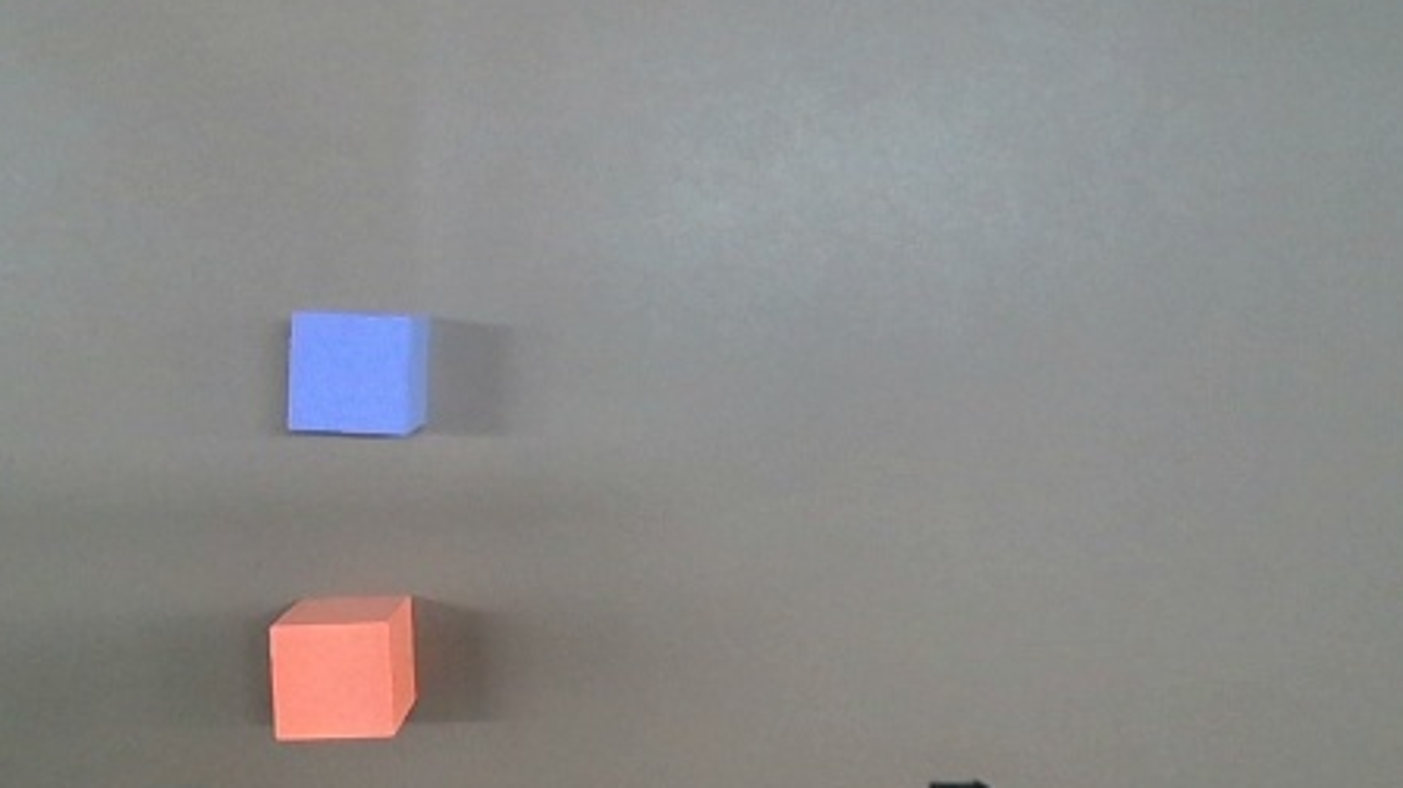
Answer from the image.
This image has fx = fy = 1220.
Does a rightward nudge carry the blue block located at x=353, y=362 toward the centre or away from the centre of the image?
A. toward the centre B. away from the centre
A.

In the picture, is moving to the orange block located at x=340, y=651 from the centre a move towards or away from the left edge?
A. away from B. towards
B.

